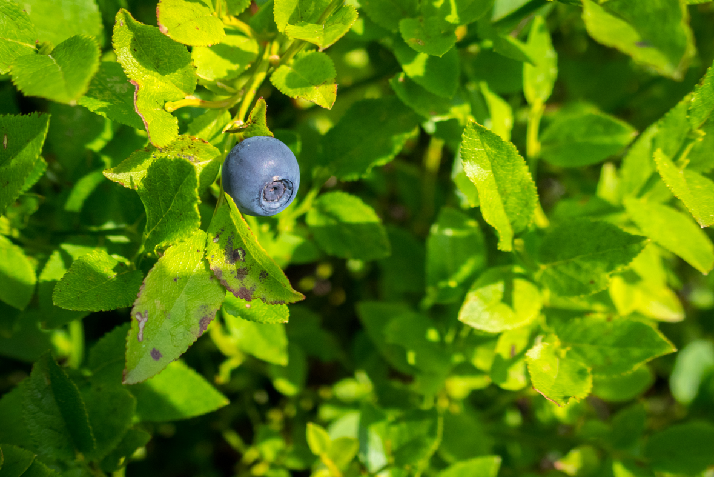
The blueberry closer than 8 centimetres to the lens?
yes

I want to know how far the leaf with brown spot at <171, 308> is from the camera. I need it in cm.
6.5 centimetres

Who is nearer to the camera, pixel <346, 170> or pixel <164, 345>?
pixel <164, 345>

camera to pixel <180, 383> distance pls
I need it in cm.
9.2 centimetres

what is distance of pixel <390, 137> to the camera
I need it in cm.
9.0 centimetres

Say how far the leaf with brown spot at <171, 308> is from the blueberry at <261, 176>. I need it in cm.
1.6 centimetres

